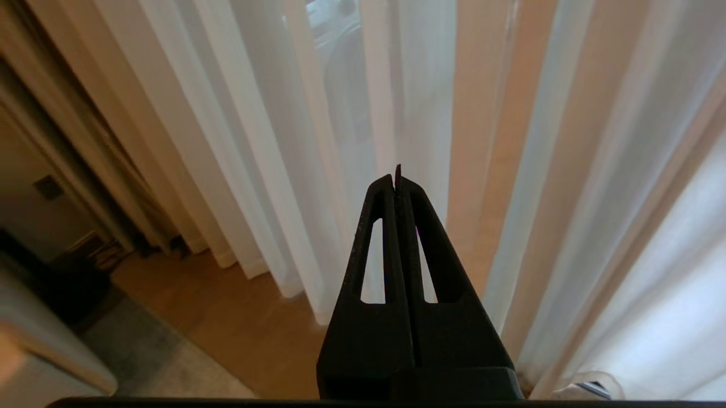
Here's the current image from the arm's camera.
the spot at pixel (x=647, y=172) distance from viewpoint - 0.42 metres
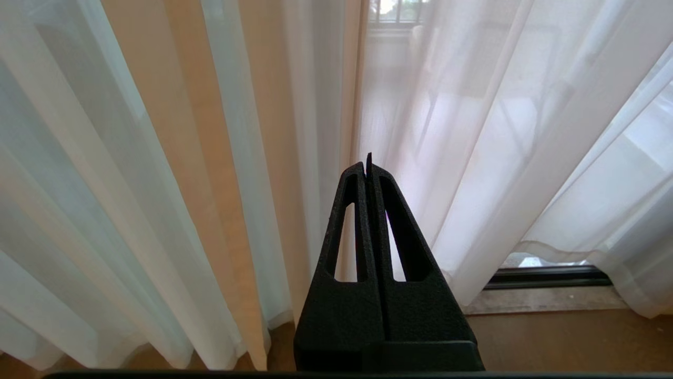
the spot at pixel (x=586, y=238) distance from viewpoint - 1.11 metres
